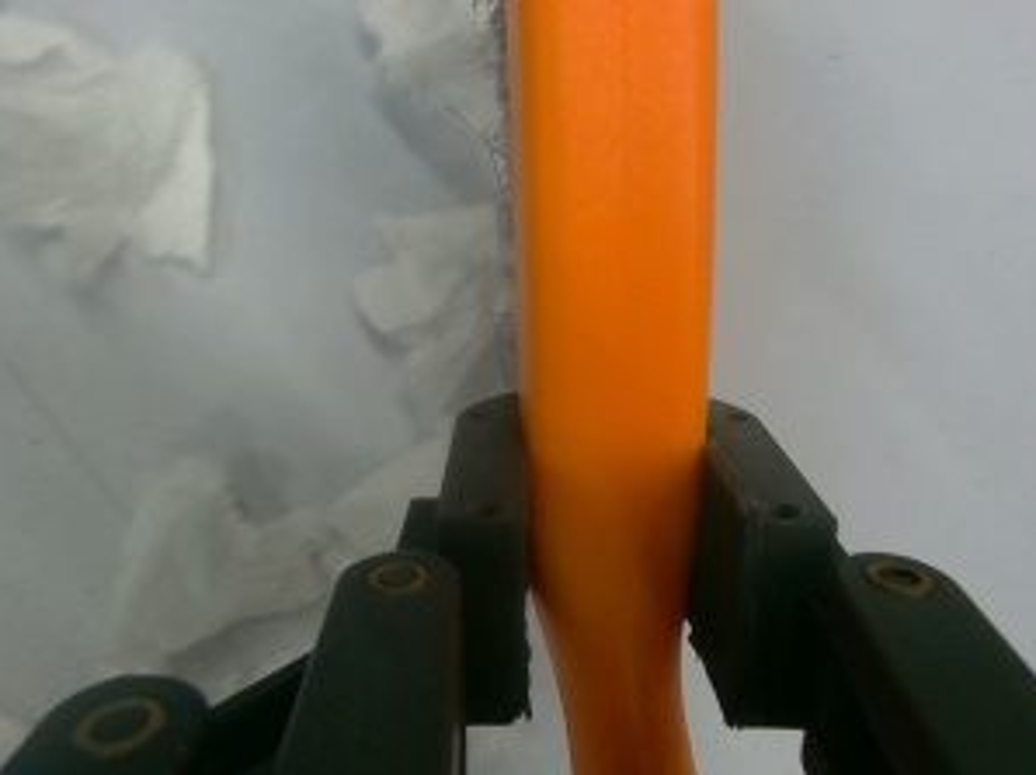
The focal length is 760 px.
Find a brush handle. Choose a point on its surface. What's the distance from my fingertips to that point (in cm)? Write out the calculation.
Where the fingertips would meet: pixel (593, 460), depth ≈ 11.2 cm
Brush handle: pixel (617, 262), depth ≈ 8.2 cm
Forward = object depth - fingertip depth = 8.2 - 11.2 = -3.0 cm
Right of the fingertips ≈ 0.0 cm
Down from the fingertips ≈ -2.3 cm
Straight-line distance = √(forward² + right² + down²) = √((-3.0)² + 0.0² + (-2.3)²) = 3.8 cm
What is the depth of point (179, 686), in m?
0.062
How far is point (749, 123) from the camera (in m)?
0.183
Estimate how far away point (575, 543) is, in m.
0.090
